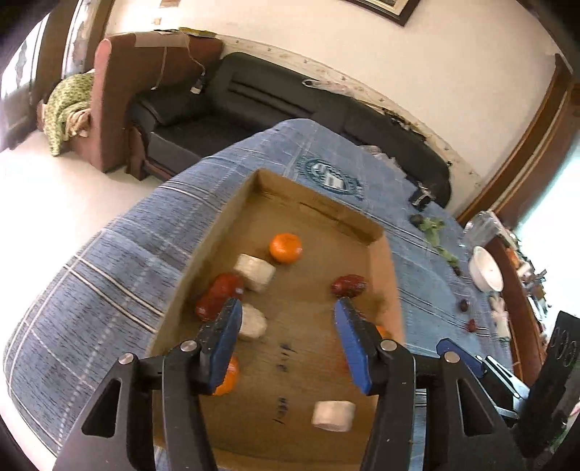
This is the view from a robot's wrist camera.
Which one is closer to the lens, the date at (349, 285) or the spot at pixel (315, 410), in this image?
spot at pixel (315, 410)

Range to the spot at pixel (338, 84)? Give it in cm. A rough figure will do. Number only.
113

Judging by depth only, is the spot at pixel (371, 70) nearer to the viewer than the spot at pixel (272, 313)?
No

